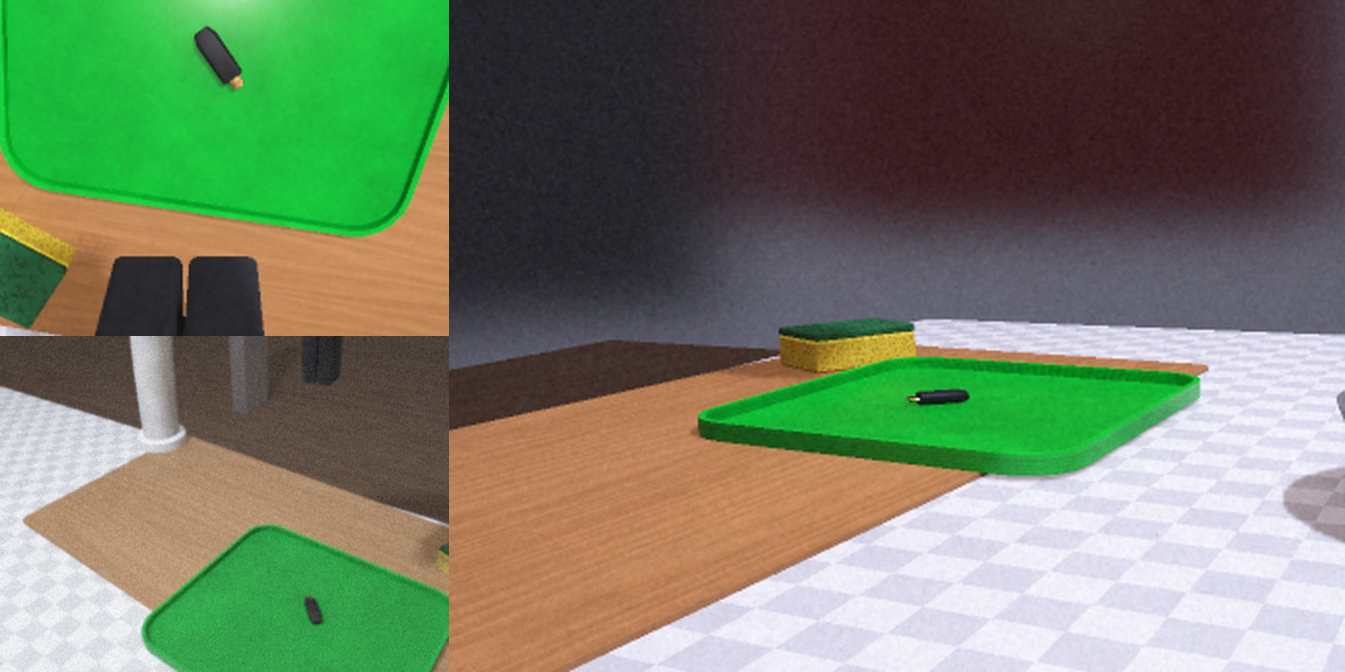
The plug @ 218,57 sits 35.0 cm from the camera.
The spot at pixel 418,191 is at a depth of 39.6 cm.
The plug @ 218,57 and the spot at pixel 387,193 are 14.7 cm apart.
